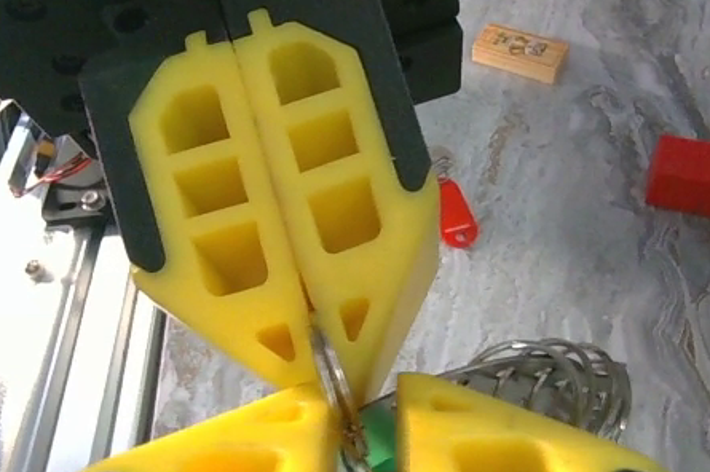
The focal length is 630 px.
In image terms, to be aligned with the gripper, the red key at (455, 212) must travel to the left.
the depth move for the green key at (380, 432) to reach the red key at (455, 212), relative to the camera, is farther
Looking at the image, the red key at (455, 212) is positioned relative to the green key at (380, 432) in this vertical direction: up.
